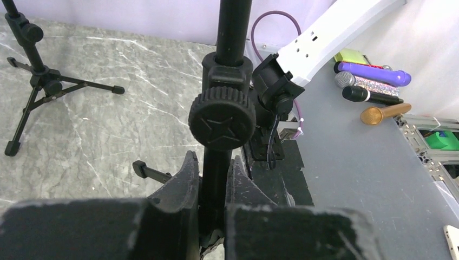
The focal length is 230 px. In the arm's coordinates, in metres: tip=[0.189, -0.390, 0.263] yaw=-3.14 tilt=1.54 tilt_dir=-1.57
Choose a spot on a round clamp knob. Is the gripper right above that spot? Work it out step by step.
Round clamp knob: pixel (222, 120)
Where the gripper would land: (180, 242)
Error right in the picture ≈ -0.014 m, after correcting for the viewing angle (in raw pixels, the point is right of the landing spot)
Error up in the picture ≈ -0.027 m, after correcting for the viewing angle (in raw pixels, the point is above the landing spot)
Picture right, in the arm's axes = (cos(yaw), sin(yaw)) = (cos(-3.14), sin(-3.14)) = (-1.000, -0.002)
Picture up, in the arm's axes = (-sin(yaw), cos(yaw)) = (0.002, -1.000)
Move = error right × picture right + error up × picture up = -0.014 × (-1.000, -0.002) + (-0.027) × (0.002, -1.000) = (0.014, 0.027) m
New position = tip + move = (0.189, -0.390) + (0.014, 0.027) = (0.203, -0.363) m
Length of the move = √(0.014² + 0.027²) = 0.030 m
Lined up (within 0.02 m)? 0.030 ≥ 0.02, so no
